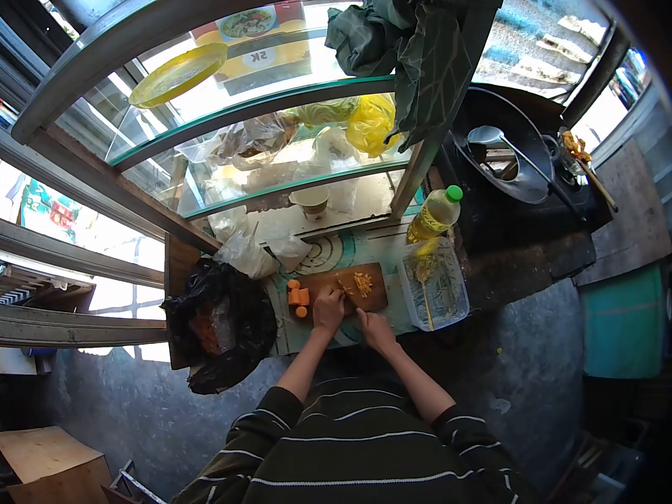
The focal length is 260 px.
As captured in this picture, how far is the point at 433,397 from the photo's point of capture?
14.02 inches

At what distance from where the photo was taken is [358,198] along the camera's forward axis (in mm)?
652

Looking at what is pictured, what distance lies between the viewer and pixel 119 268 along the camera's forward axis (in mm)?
362

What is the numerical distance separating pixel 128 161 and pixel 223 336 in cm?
37.3

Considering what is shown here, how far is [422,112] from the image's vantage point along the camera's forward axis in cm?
21.5

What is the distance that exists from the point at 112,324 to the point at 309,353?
0.373 metres

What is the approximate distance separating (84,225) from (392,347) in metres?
2.521

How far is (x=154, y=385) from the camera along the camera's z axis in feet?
3.933

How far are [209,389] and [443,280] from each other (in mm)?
600

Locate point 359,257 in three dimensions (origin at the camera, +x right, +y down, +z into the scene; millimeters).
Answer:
(60, 14, 640)

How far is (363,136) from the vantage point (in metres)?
0.433

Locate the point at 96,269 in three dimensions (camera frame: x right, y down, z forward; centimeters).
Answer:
(-45.0, 2.9, 33.1)

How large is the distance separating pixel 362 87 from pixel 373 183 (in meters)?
0.396

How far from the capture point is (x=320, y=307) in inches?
20.83

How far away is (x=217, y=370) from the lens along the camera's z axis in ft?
1.370

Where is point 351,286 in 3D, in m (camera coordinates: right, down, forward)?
(0.038, 0.080, 0.607)

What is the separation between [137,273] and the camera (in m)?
0.413
